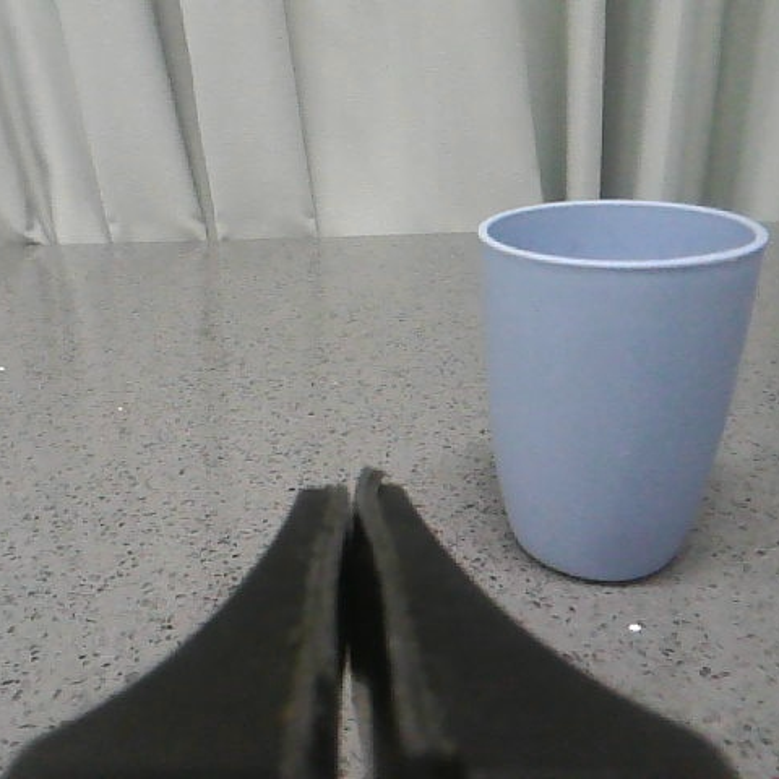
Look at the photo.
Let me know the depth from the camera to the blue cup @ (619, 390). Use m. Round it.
Close to 0.21 meters.
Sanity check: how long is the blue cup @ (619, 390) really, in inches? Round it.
Maybe 5 inches.
